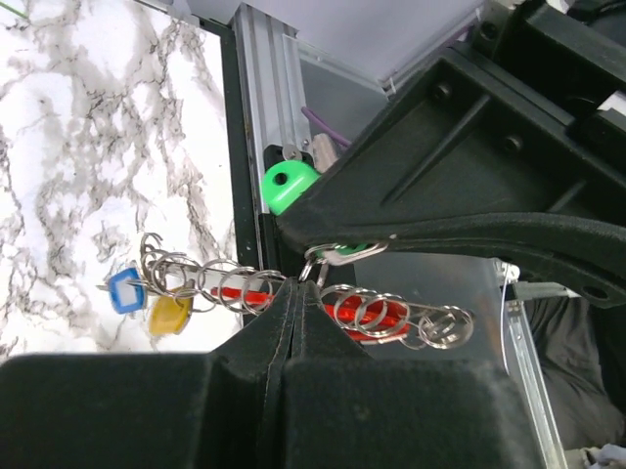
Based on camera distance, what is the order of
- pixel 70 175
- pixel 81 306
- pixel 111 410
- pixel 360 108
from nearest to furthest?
pixel 111 410 → pixel 81 306 → pixel 70 175 → pixel 360 108

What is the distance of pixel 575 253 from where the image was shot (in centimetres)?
11.8

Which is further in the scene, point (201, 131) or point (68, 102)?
point (201, 131)

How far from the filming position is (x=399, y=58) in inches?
25.15

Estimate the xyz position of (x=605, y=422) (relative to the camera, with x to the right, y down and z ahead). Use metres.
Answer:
(0.668, 0.422, 0.872)

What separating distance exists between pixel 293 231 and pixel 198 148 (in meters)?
0.314

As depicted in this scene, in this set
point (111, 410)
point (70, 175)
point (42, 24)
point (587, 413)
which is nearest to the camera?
point (111, 410)

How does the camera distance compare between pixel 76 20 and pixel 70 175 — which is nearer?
pixel 70 175

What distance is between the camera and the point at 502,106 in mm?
118

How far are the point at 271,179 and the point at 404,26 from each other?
1.797 feet

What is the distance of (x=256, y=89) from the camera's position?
48.8cm

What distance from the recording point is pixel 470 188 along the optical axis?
126 millimetres

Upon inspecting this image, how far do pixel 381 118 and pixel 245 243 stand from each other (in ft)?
1.003

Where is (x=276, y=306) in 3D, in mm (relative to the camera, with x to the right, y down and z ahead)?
(-12, 20, 113)

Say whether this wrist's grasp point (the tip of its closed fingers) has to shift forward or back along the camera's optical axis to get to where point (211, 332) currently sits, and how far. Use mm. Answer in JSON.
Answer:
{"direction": "forward", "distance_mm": 208}

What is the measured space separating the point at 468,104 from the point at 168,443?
0.131 meters

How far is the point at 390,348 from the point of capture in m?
0.493

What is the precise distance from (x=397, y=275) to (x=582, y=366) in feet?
2.279

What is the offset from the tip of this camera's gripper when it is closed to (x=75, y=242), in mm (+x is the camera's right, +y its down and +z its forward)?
(-189, -16, 159)

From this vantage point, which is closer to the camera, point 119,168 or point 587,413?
point 119,168

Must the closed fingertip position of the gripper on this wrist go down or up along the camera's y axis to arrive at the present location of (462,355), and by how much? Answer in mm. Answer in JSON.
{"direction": "down", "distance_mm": 160}

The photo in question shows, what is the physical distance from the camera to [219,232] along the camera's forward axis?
0.394m

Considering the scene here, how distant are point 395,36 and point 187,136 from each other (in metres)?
0.387

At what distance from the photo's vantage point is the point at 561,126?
0.112m

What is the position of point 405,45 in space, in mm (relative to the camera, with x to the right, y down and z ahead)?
(145, -314, 617)

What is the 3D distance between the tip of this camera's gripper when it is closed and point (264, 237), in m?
0.282

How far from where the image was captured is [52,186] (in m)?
0.310
